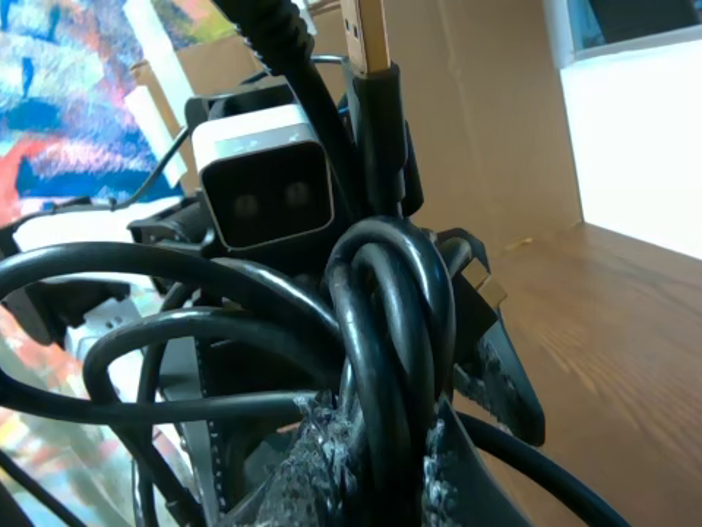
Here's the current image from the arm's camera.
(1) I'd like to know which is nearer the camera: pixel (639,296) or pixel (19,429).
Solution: pixel (639,296)
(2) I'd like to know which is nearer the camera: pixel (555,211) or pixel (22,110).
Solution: pixel (22,110)
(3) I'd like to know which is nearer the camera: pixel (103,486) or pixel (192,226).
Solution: pixel (192,226)
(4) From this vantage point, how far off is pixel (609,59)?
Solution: about 34 inches
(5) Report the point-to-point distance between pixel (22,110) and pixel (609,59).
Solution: about 41 inches
